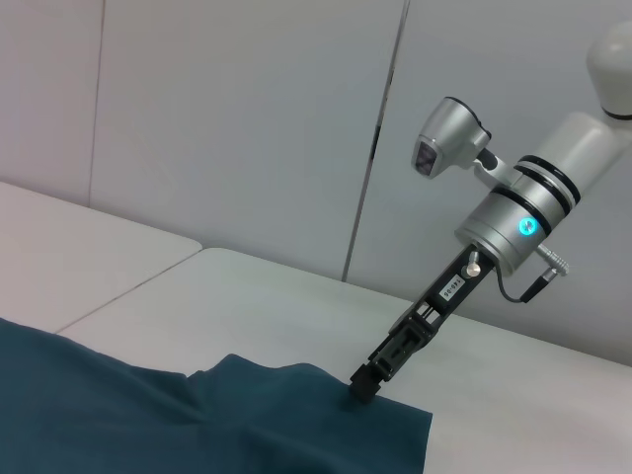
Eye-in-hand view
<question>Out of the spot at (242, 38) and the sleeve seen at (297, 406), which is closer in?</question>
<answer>the sleeve seen at (297, 406)</answer>
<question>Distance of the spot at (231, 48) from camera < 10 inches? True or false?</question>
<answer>false</answer>
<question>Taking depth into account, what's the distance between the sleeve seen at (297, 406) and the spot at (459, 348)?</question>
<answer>9.8 inches</answer>
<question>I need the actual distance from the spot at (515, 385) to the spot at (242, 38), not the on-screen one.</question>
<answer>20.2 inches</answer>
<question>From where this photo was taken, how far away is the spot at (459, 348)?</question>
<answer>26.1 inches</answer>
